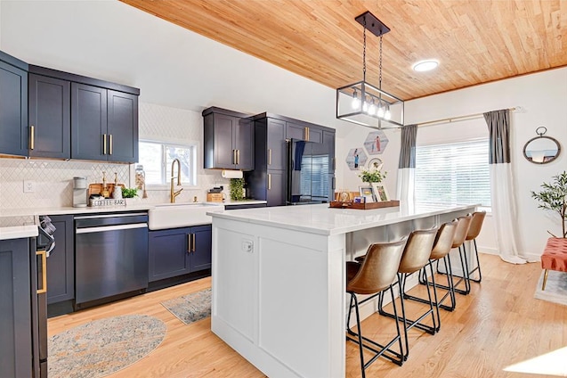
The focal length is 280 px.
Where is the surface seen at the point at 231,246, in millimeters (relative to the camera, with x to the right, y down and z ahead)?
(-388, 430, 2092)

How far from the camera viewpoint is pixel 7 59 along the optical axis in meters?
2.40

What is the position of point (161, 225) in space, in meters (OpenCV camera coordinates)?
(-1.40, 0.42, 3.20)

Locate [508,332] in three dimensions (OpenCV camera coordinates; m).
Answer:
(1.84, 1.17, 2.28)

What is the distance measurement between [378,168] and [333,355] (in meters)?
1.92

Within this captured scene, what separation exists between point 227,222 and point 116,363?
1.21 meters

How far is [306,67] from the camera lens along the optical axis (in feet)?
13.7

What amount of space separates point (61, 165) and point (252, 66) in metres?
2.64

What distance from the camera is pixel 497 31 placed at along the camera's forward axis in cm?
315

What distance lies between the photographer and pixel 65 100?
9.24 ft

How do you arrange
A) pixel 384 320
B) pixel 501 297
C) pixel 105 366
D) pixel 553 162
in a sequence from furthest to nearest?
pixel 553 162 → pixel 501 297 → pixel 384 320 → pixel 105 366

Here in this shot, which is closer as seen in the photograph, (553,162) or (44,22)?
(44,22)

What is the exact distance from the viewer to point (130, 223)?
9.80 ft

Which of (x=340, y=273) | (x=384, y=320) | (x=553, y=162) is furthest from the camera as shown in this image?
(x=553, y=162)

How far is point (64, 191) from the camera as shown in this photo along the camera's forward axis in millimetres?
3171

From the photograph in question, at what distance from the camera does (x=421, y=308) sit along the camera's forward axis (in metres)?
2.72

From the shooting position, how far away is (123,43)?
2.95m

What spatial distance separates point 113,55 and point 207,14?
115 centimetres

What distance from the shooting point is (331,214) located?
2.19 metres

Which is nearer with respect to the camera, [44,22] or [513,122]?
[44,22]

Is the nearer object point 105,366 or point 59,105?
point 105,366

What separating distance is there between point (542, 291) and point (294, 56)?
406cm

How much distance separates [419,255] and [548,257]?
201 centimetres
